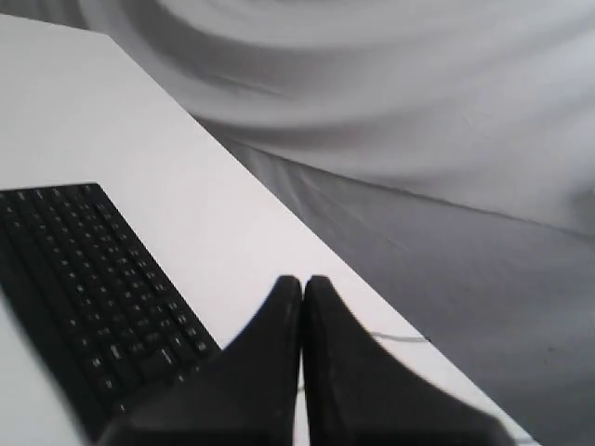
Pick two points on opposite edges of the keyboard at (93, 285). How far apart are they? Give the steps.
True span ≈ 15.0 cm
Edges: (25, 330), (147, 251)
Span in the image = sqrt((147 - 25)^2 + (330 - 251)^2) = 145 px
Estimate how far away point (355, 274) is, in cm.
74.6
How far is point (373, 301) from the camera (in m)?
0.709
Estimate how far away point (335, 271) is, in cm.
72.7
